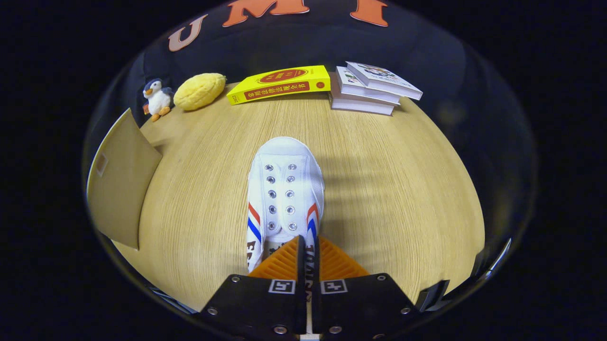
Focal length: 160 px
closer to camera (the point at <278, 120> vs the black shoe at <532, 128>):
no black shoe in view
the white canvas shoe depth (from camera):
154 millimetres
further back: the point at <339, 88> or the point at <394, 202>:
the point at <339, 88>
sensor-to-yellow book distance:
297 millimetres
